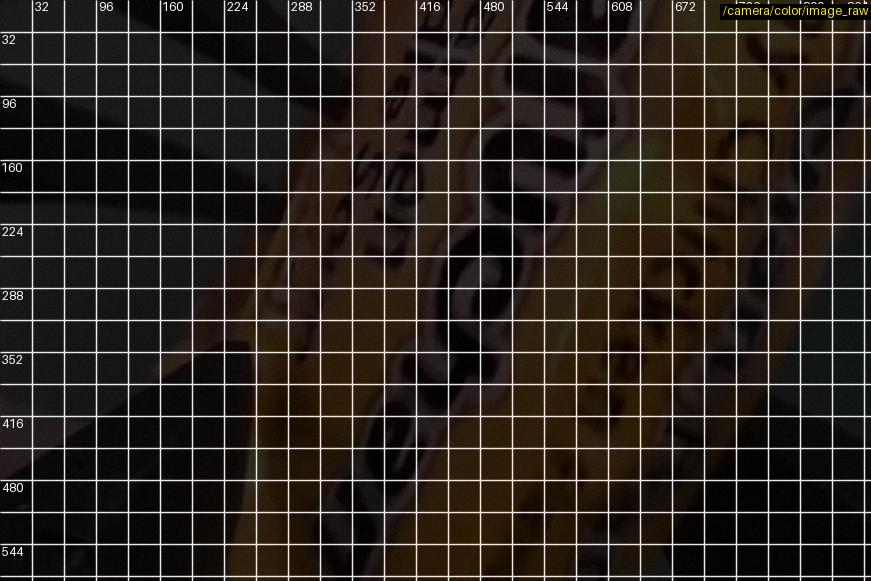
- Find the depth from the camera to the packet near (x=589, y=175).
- approx. 3 inches
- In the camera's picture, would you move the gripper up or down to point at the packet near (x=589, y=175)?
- up
